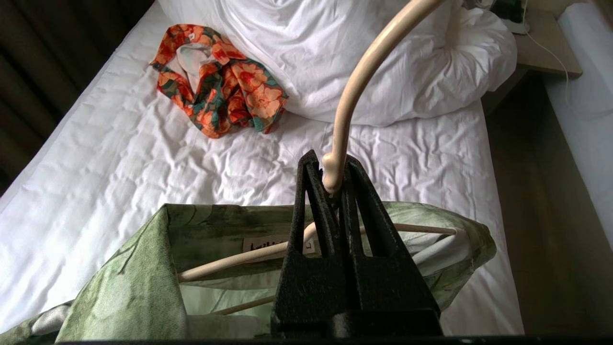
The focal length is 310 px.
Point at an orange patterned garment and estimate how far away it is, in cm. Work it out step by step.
Position in the image: (220, 85)
Edges: (190, 118), (240, 52)
Apparent size = sqrt((240 - 190)**2 + (118 - 52)**2) = 83 px
Actual size ~ 22.5 cm
Depth = focal length * actual size / apparent size = 310 * 22.5 / 83 = 84.0 cm
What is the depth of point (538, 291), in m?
1.290
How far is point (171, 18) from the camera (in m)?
1.001
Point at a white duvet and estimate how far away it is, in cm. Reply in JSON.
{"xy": [126, 159], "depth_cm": 75.8}
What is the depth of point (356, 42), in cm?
74.3
